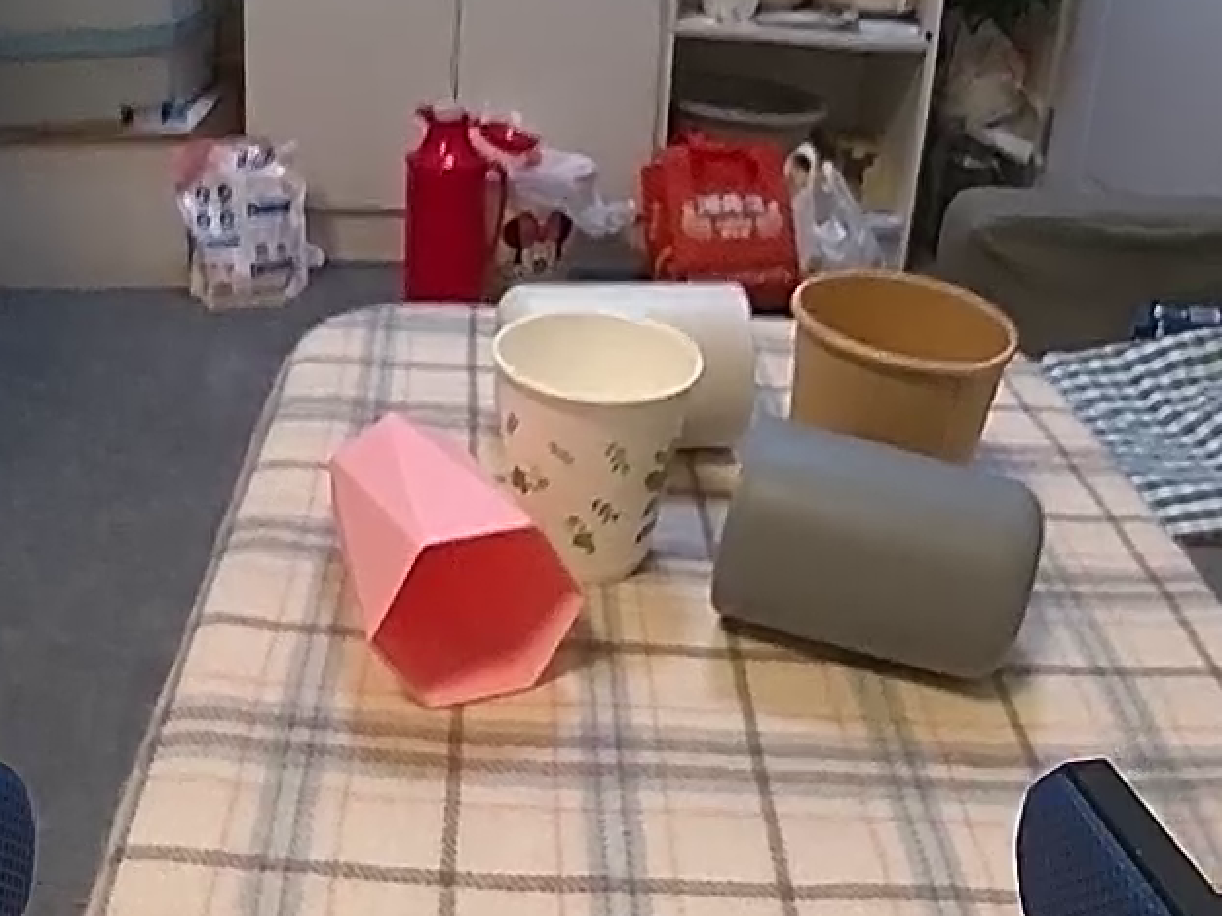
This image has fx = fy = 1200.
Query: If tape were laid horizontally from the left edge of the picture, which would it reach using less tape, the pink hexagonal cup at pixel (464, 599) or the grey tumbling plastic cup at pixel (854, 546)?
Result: the pink hexagonal cup
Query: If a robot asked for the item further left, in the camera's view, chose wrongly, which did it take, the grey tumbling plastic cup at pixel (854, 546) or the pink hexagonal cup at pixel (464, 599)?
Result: the grey tumbling plastic cup
